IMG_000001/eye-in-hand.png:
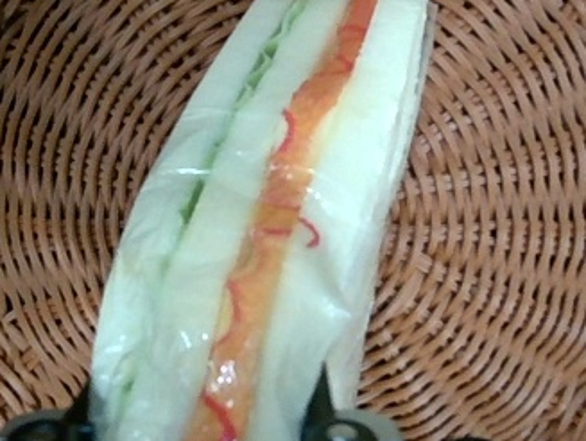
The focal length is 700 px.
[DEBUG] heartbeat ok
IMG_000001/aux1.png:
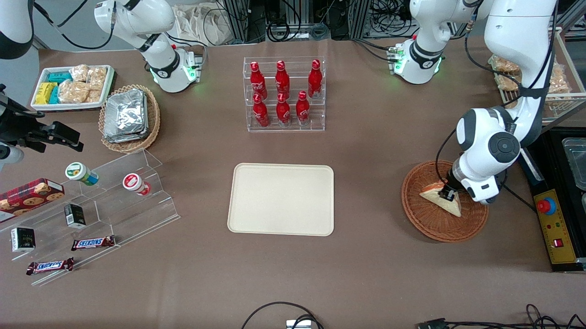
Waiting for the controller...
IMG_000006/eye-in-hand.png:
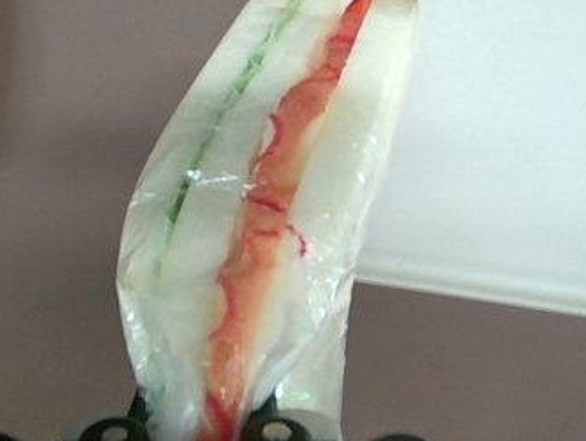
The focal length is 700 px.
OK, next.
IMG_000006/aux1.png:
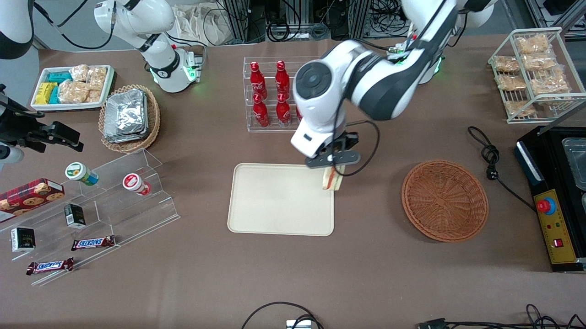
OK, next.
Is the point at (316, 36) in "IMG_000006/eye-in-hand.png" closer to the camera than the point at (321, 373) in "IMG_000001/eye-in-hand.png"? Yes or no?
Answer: No
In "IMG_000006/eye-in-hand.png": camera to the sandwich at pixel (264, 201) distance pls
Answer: About 14.0 centimetres
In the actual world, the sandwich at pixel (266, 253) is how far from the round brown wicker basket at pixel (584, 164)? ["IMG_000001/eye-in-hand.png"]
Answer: About 12.3 centimetres
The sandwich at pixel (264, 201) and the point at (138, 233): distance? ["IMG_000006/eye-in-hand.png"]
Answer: About 2.6 centimetres
